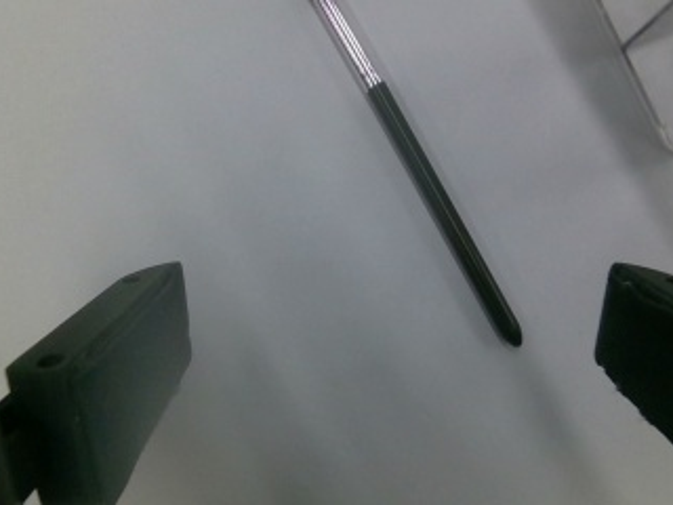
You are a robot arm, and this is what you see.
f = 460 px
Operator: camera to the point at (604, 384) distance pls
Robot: 155 millimetres
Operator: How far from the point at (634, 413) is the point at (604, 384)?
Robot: 14 millimetres
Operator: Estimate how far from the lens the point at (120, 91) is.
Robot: 180 millimetres
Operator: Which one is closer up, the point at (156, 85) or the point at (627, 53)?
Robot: the point at (627, 53)
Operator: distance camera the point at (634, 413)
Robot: 154 millimetres
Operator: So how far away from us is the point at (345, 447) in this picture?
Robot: 168 millimetres
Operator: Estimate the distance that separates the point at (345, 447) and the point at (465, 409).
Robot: 46 millimetres
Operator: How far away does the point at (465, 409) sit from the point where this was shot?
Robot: 162 millimetres
